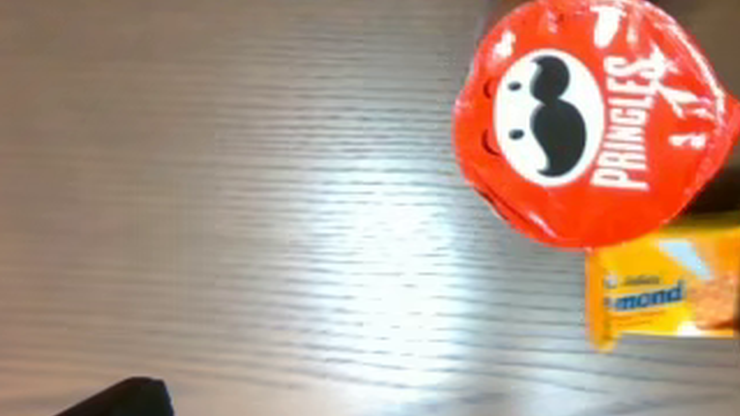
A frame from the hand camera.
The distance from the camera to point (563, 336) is 12.9 in.
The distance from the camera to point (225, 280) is 13.5 in.
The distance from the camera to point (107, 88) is 12.5 in.
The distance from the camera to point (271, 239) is 13.0 in.
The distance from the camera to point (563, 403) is 13.4 in.
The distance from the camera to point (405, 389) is 13.8 in.
